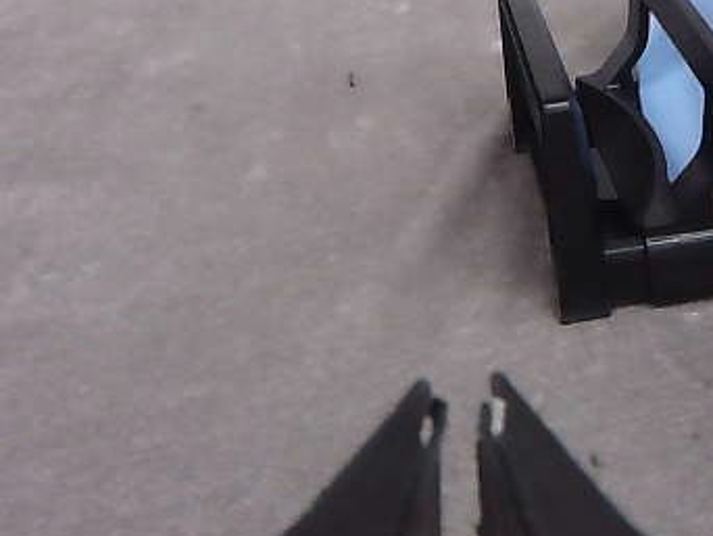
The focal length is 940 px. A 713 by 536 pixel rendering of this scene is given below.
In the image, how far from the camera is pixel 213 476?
28.0 cm

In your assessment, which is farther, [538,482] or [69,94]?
[69,94]

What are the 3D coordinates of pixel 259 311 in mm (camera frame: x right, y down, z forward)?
(-33, 15, 333)

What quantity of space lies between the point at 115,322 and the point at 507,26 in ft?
0.57

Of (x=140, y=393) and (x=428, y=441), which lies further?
(x=140, y=393)

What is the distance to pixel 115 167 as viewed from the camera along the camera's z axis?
0.43 meters

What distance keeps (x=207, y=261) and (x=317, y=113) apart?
0.11 m

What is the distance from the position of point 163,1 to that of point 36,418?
1.155 feet

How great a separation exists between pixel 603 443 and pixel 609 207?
91 mm

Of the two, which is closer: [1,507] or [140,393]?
[1,507]

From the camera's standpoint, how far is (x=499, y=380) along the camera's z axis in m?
0.27

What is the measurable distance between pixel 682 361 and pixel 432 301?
0.09 meters

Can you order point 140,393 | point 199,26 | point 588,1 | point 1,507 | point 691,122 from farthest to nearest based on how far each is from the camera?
point 199,26 > point 588,1 > point 691,122 > point 140,393 > point 1,507

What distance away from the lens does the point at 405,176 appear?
384 millimetres

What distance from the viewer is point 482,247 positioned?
0.34 m

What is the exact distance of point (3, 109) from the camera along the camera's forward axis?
50.3cm

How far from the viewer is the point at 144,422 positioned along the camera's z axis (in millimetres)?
303

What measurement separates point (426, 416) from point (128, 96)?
0.41 meters

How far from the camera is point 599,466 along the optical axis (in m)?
0.25

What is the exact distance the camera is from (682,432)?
0.26 meters

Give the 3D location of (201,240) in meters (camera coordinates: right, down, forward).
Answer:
(-0.059, -0.011, 0.375)

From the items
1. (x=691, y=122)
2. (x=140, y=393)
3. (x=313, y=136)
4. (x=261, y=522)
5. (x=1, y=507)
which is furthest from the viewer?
(x=313, y=136)

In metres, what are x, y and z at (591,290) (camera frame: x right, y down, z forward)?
(0.073, 0.007, 0.292)
